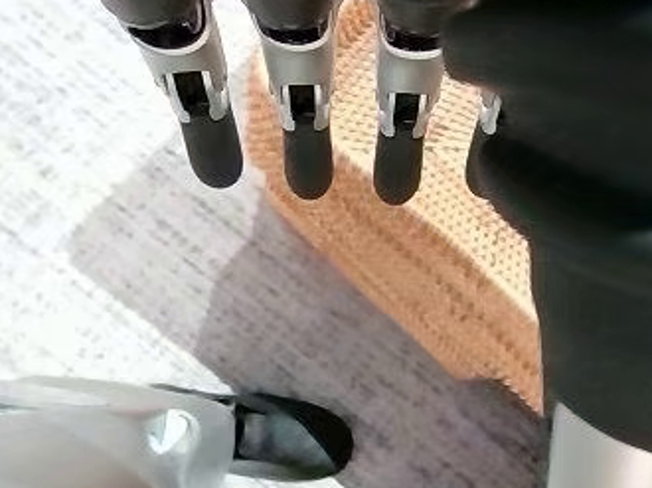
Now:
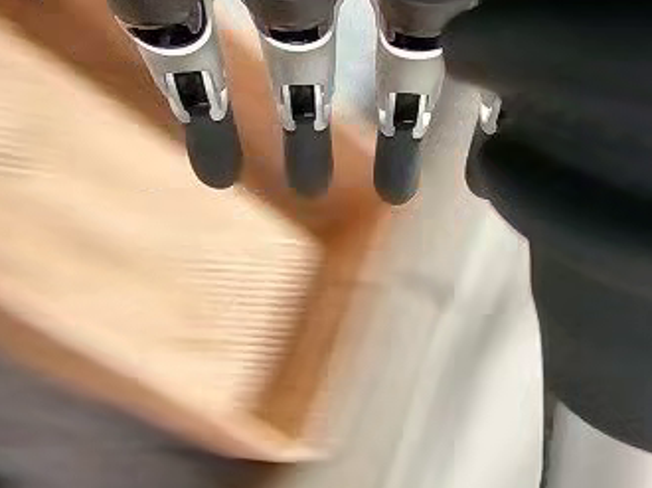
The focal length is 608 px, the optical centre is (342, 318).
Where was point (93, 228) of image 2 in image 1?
hidden
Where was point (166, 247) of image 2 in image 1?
hidden
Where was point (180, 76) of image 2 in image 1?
on the gripper
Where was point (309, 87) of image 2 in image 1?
on the gripper
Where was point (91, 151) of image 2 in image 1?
hidden
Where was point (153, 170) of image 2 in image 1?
hidden
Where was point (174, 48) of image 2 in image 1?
on the gripper
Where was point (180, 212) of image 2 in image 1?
hidden
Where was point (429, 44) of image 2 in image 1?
on the gripper
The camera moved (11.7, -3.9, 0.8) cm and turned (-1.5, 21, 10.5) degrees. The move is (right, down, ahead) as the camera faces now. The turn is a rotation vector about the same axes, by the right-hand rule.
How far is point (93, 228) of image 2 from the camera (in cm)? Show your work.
Match in image 1: hidden, so can't triangulate
Depth ≈ 47.4 cm
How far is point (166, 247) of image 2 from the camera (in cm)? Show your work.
Match in image 1: hidden, so can't triangulate
Depth ≈ 50.0 cm
